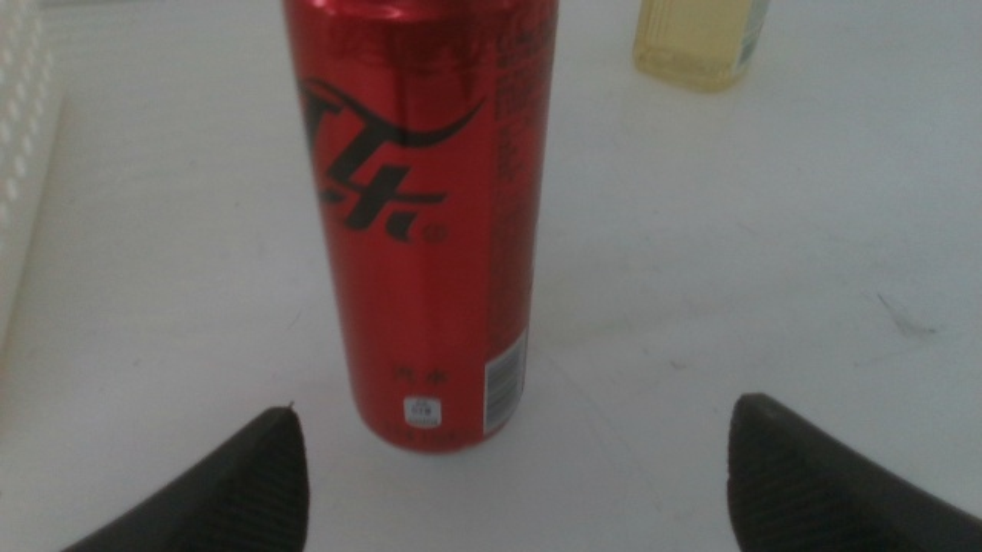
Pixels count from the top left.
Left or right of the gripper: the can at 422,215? From what I can see, left.
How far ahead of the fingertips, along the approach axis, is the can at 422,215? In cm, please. About 4.0 centimetres along the axis.
